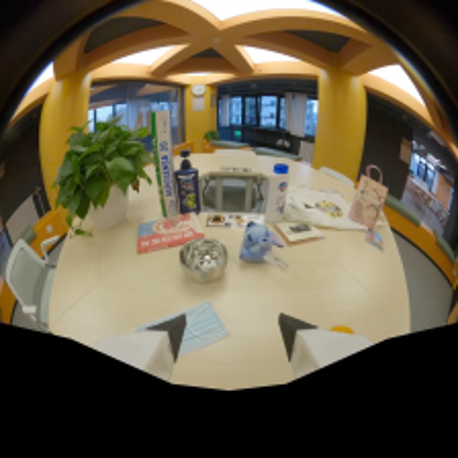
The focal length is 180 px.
Please state where the small blue toy animal is relative to the camera as three numbers (x, y, z) in inches, using axes x right, y down, z forward. 2.8, 0.9, 16.7
Determine the 3D coordinates of the potted plant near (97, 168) in the camera frame, defined as x right, y down, z forward, and express them in inches. -13.8, -6.5, 14.0
